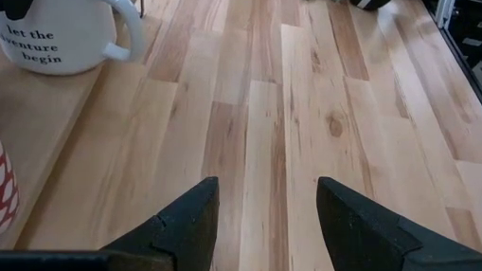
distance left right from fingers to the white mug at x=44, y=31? 17.1 centimeters to the left
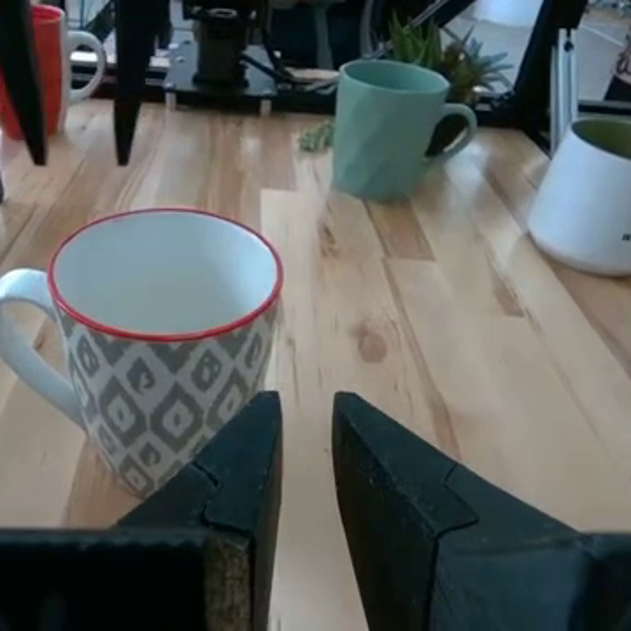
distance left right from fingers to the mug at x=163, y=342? 4.1 centimeters to the left
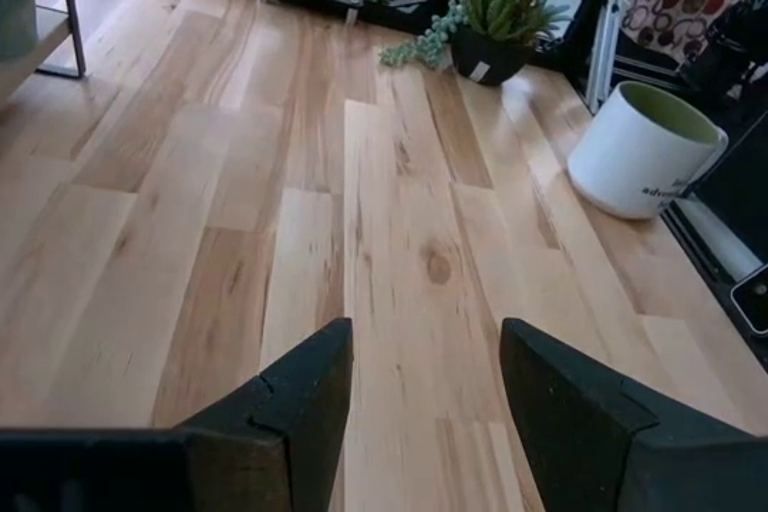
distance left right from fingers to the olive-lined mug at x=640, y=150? 19.4 centimeters to the right
